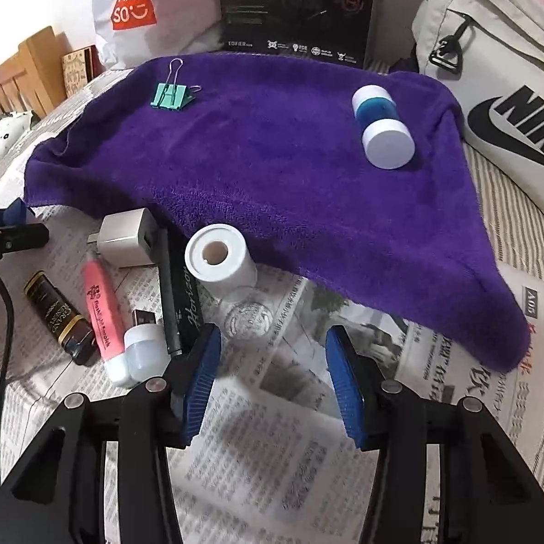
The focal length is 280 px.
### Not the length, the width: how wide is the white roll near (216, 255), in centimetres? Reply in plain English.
The real-world width of the white roll near (216, 255) is close to 2.7 centimetres.

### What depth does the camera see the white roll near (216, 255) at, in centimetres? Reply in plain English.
The distance between the lens and the white roll near (216, 255) is 12.9 centimetres.

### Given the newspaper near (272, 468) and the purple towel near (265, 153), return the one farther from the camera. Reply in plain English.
Checking the newspaper near (272, 468) against the purple towel near (265, 153), the farther from the camera turns out to be the purple towel.

